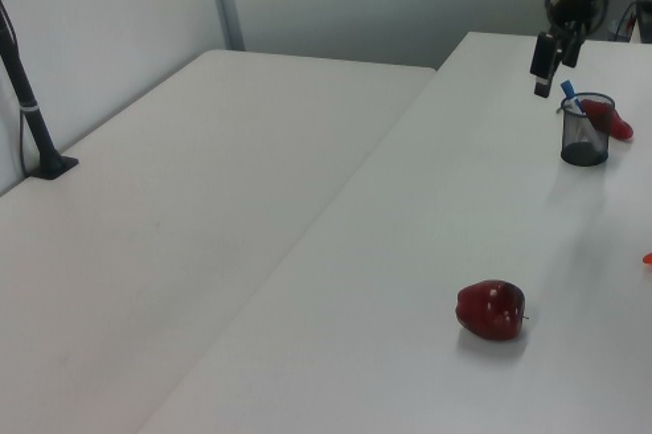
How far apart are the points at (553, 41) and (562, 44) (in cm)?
4.3
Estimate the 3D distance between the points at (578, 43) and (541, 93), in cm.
10.7
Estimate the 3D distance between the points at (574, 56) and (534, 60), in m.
0.126
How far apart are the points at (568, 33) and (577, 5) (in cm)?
4.9
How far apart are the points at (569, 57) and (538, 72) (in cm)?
12.3
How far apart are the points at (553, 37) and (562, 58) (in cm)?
4.8
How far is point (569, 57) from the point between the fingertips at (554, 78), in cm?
4.5
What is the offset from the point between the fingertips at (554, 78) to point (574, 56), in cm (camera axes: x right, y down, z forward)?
3.1, -3.5, 1.1
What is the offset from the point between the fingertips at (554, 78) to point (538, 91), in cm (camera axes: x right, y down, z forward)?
-2.9, 2.7, -4.1
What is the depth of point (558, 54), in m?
1.088
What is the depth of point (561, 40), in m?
1.072
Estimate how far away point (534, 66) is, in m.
1.079
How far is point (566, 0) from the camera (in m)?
1.035
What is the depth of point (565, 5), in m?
1.040
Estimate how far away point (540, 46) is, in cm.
106.0
